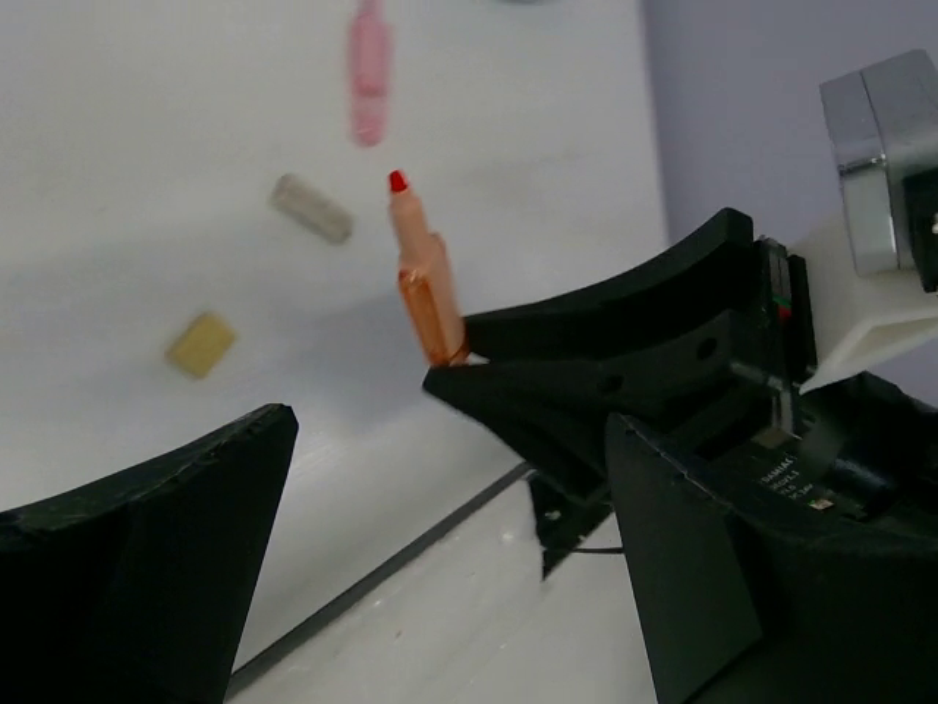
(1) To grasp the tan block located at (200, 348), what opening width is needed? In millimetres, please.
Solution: 23
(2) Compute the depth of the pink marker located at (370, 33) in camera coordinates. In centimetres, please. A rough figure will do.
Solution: 39
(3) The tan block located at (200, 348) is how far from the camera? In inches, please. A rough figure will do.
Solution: 13
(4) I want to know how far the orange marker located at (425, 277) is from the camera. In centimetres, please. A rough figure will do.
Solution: 20
